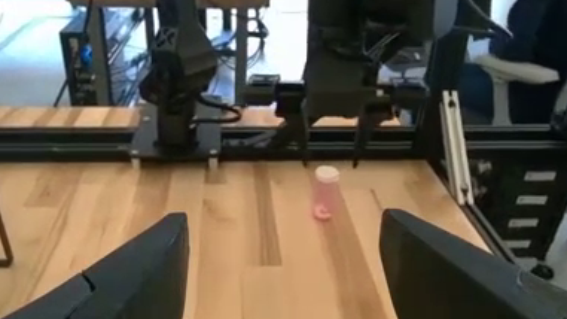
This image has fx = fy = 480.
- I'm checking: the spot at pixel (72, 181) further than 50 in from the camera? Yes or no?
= no
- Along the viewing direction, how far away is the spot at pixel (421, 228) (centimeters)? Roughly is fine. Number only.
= 10
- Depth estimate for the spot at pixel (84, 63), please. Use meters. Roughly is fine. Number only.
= 2.53
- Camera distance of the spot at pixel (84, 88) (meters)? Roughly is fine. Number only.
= 2.55
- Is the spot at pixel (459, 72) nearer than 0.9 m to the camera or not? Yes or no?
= yes
